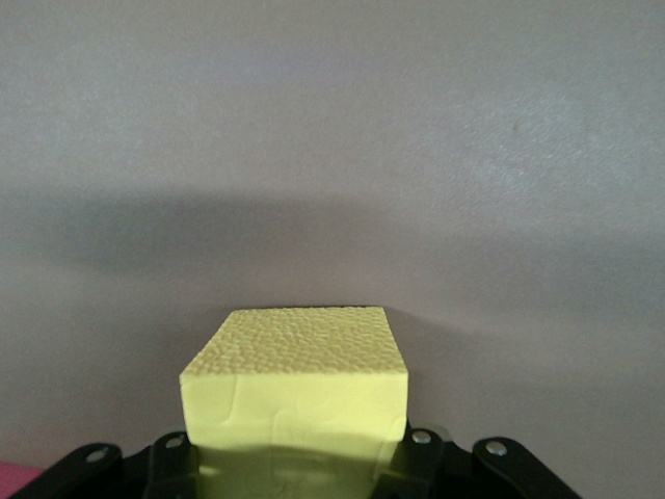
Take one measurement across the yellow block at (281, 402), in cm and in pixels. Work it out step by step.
Actual size ≈ 5.9 cm
Endpoints: (183, 402), (405, 402)
Apparent size = 405 - 183 = 222 px
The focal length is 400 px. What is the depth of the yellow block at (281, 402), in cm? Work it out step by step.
Depth = focal length · actual size / apparent size = 400 · 5.9 / 222 = 10.6 cm
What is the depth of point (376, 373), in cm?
10.3
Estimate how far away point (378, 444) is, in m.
0.108
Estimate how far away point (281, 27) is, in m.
0.151
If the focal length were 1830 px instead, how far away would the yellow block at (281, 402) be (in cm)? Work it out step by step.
Depth = focal length · actual size / apparent size = 1830 · 5.9 / 222 = 48.6 cm
